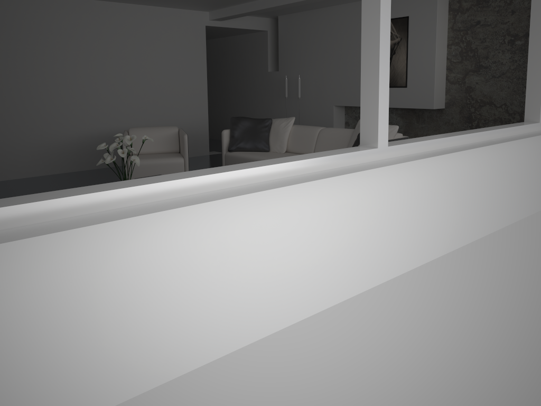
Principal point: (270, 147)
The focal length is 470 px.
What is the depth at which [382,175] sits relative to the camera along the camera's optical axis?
2807mm

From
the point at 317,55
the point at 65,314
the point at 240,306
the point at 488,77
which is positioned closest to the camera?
the point at 65,314

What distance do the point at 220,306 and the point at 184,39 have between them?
20.9 feet

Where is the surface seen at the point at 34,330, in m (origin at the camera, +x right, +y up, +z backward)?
(-0.81, -0.63, -1.61)

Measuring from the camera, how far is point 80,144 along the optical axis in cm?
688

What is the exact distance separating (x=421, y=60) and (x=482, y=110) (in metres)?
1.05

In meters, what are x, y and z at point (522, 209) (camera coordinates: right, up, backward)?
(2.27, -0.56, -4.20)

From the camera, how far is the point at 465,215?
139 inches

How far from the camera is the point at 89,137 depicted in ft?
22.9

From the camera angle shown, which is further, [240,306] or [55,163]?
[55,163]

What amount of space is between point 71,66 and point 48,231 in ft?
20.1

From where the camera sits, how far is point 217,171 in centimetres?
170

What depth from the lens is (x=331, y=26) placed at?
7.70m

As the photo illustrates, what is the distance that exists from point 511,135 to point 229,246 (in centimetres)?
218

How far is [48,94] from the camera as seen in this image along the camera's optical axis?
21.5ft

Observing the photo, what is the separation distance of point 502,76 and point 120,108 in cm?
545

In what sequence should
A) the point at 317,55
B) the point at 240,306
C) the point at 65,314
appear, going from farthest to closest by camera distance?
the point at 317,55 → the point at 240,306 → the point at 65,314

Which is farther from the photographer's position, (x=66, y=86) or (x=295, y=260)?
(x=66, y=86)

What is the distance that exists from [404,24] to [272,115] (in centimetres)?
329

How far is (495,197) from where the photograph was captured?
383 centimetres

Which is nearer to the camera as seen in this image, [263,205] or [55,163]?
[263,205]

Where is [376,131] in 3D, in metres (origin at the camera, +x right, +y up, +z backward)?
(0.51, 0.08, -2.23)

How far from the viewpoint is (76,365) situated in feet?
5.61
